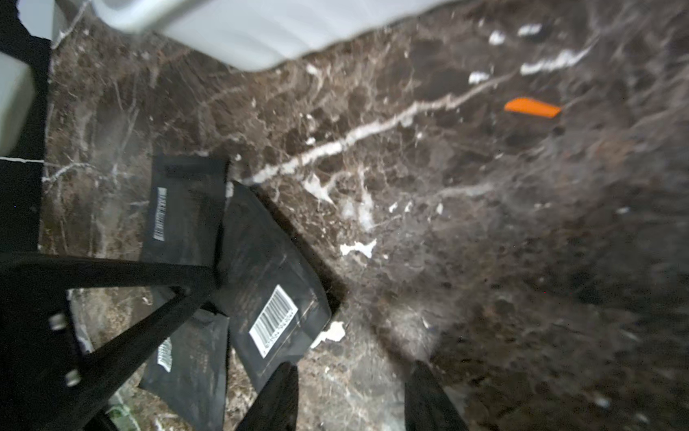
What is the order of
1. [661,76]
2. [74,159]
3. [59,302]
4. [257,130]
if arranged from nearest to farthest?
[661,76], [59,302], [257,130], [74,159]

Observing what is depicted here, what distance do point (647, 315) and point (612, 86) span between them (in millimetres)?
62

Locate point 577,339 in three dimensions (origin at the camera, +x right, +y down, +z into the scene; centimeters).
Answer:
(7.1, 3.5, 8.3)

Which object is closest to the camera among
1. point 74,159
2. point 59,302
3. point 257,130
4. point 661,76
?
point 661,76

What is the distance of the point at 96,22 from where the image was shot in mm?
287

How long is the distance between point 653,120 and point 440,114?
0.058 meters

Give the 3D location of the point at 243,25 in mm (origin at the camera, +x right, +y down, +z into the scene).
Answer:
(-38, -67, 103)

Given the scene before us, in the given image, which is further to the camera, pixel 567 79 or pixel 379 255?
pixel 379 255

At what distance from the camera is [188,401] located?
178mm

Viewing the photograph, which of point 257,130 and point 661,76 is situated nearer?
point 661,76

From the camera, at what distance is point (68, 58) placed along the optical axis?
32.9cm

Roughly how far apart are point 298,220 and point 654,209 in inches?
5.03

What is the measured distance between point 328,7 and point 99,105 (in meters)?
0.301

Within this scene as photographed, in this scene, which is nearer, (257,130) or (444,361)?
(444,361)

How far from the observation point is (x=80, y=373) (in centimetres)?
9.8

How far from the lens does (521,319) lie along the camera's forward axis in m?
0.090

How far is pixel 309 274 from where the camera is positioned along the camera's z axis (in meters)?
0.132

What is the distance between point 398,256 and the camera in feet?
0.368

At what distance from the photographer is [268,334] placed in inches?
5.64

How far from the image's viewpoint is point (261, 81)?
15.6 cm

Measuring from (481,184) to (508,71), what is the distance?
0.037m

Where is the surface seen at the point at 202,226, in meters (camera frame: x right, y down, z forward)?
(-0.088, 0.006, 0.172)

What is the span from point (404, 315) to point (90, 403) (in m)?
0.120
